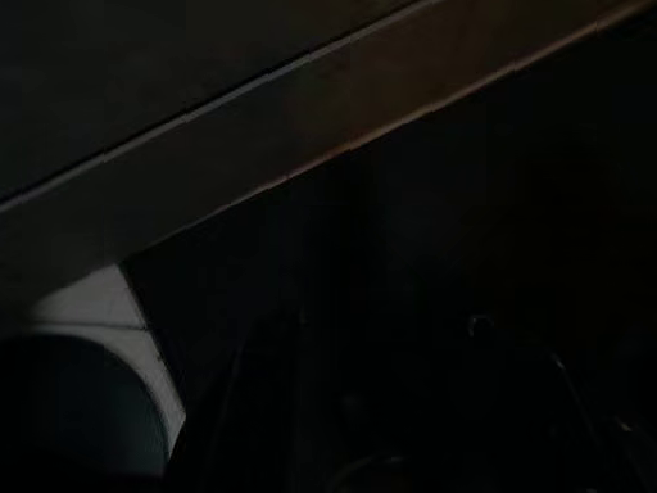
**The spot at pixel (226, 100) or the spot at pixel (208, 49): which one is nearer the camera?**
The spot at pixel (208, 49).

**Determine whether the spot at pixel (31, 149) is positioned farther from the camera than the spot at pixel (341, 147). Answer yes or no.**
No.

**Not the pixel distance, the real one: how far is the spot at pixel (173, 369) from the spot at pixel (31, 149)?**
About 41.5cm.

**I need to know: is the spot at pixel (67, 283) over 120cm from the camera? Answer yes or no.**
No.

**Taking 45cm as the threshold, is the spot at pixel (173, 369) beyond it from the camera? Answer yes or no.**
Yes.

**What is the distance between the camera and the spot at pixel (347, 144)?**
About 70.5cm.

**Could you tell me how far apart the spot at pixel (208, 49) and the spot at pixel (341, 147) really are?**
About 37.4cm.

